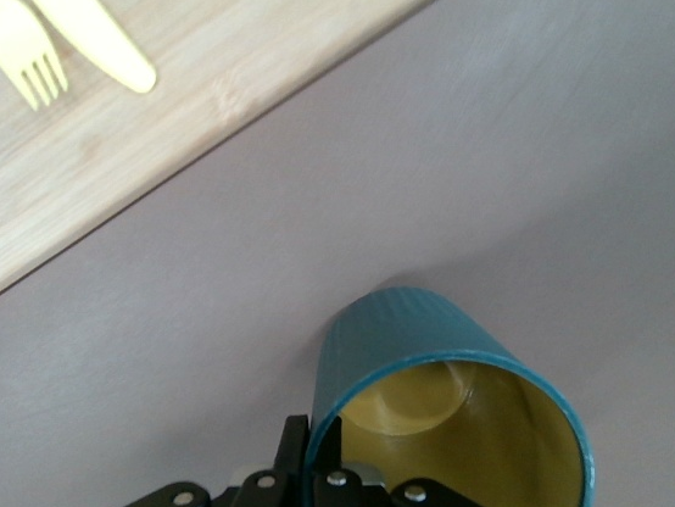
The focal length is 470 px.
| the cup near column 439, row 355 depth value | 12.0 cm |
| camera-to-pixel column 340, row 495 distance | 10.8 cm |
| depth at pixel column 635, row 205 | 22.5 cm |
